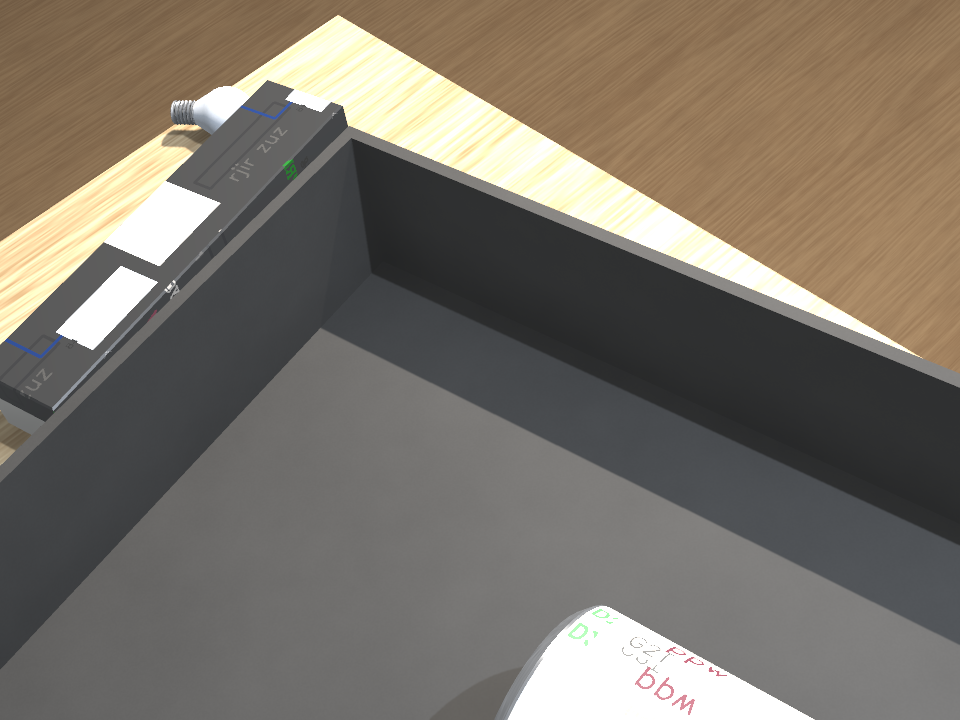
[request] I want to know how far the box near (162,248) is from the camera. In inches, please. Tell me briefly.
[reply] Somewhere near 22.5 inches.
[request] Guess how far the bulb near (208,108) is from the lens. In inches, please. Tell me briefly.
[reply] 25.5 inches from the camera.
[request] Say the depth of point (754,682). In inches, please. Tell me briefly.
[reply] About 18.0 inches.
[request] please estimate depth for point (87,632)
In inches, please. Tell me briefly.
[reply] Looks like 19.7 inches.
